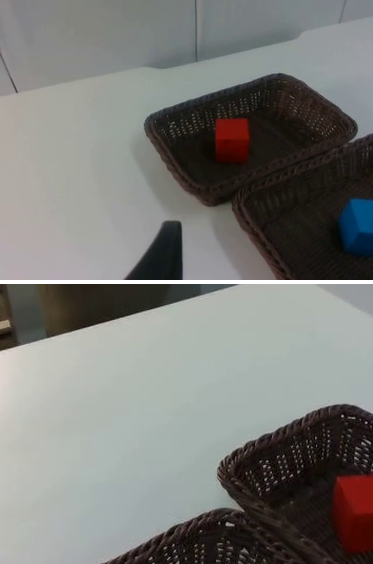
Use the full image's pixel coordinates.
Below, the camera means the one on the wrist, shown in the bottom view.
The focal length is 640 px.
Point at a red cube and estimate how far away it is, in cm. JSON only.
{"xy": [369, 509], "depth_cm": 54.9}
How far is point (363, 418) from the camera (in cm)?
65.1
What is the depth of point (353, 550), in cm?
57.6
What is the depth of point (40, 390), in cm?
81.1
